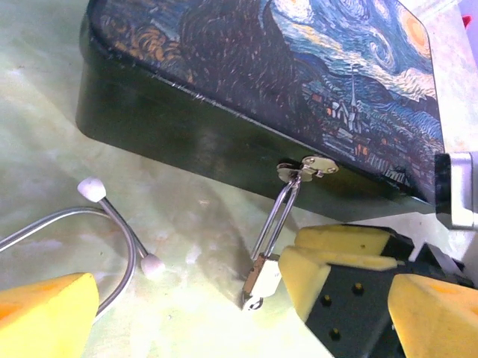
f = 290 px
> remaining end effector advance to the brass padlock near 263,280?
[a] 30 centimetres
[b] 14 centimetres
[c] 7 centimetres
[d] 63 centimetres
c
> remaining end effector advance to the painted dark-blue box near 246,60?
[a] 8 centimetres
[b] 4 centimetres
a
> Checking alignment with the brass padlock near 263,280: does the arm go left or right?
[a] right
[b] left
a
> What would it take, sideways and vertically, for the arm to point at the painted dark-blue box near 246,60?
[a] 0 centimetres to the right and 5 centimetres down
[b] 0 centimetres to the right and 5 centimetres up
b
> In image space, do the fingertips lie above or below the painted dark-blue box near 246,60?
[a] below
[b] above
a
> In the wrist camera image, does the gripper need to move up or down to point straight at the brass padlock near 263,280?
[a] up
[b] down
b
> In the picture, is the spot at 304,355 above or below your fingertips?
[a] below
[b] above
a
